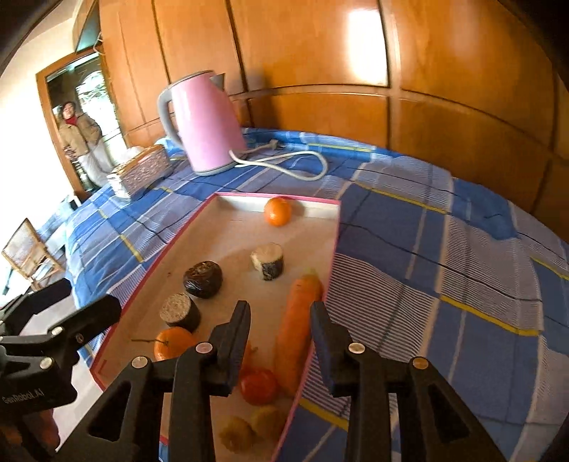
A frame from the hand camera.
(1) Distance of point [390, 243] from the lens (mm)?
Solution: 247 mm.
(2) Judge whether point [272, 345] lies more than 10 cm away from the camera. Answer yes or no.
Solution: Yes.
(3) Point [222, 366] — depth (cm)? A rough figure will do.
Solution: 7 cm.
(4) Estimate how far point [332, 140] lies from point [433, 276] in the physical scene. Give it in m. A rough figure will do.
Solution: 0.39 m.
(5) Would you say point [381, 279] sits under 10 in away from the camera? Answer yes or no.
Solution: Yes.
